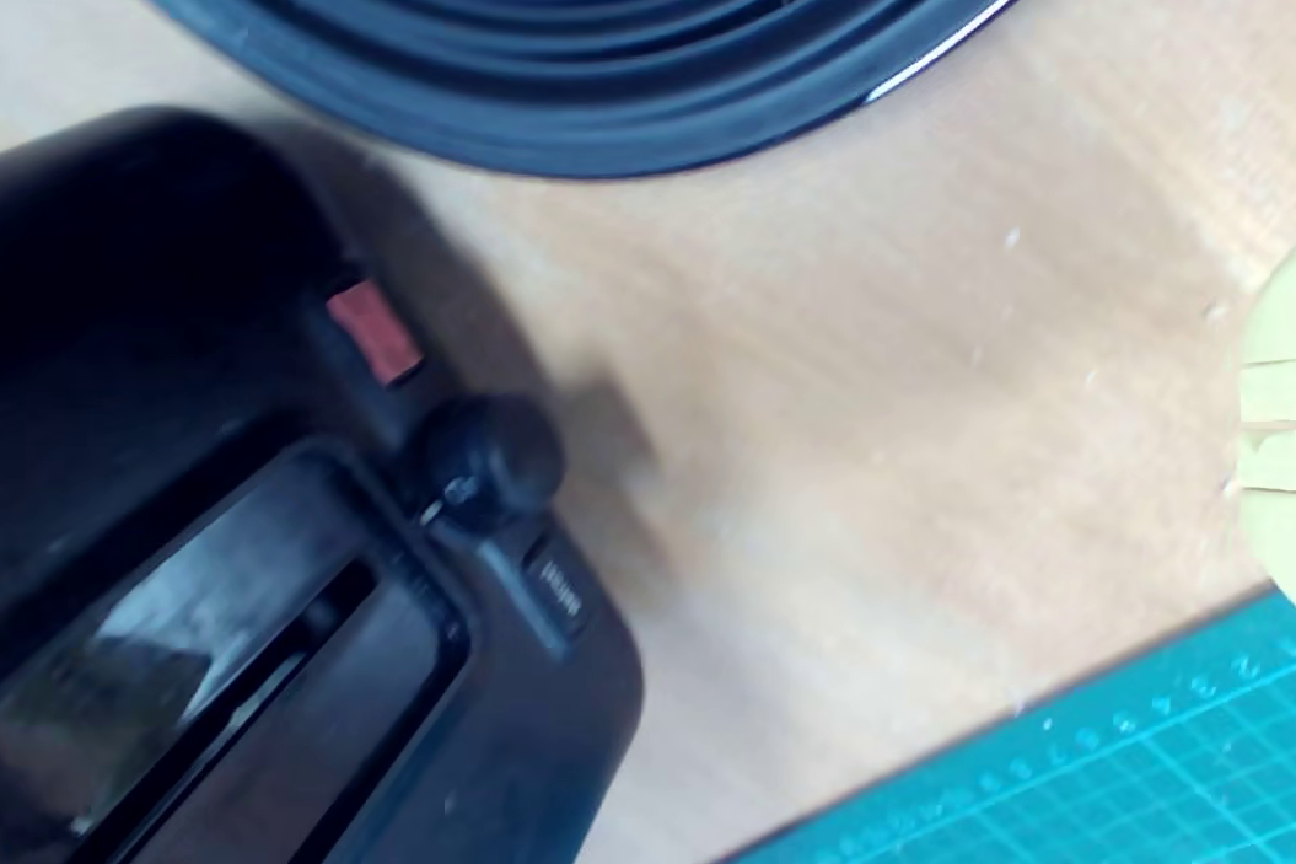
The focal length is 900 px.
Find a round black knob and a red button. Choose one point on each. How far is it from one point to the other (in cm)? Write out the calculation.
Round black knob: pixel (485, 461), depth ≈ 24.0 cm
Red button: pixel (372, 336), depth ≈ 24.3 cm
Offset across the image ≈ 4.5 cm
Depth offset = 24.3 - 24.0 = 0.3 cm
Distance = sqrt(offset across the image^2 + depth offset^2) = sqrt(4.5^2 + 0.3^2) = 4.5 cm
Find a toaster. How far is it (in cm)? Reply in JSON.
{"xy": [159, 347], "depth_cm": 20.1}
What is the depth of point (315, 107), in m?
0.272
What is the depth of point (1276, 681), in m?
0.279
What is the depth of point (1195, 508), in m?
0.261
